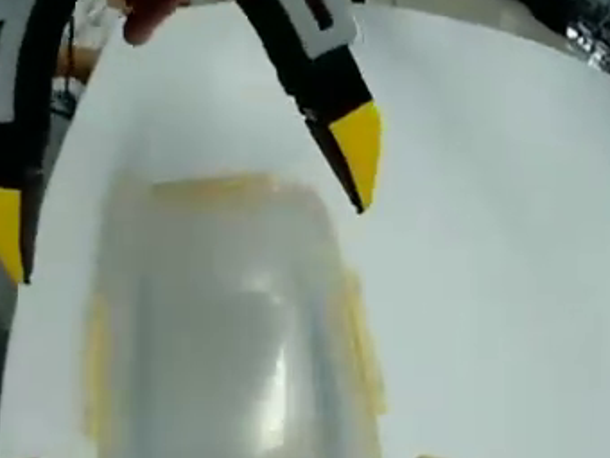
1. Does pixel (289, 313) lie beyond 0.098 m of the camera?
Yes.
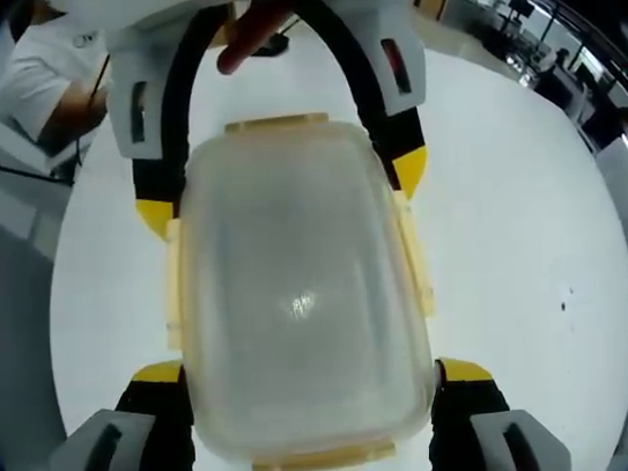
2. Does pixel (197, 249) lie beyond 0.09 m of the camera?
Yes.
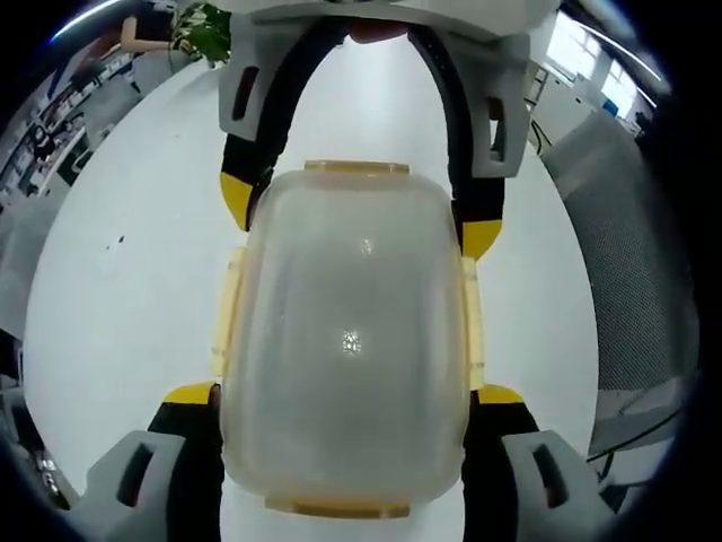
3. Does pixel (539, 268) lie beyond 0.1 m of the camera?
Yes.
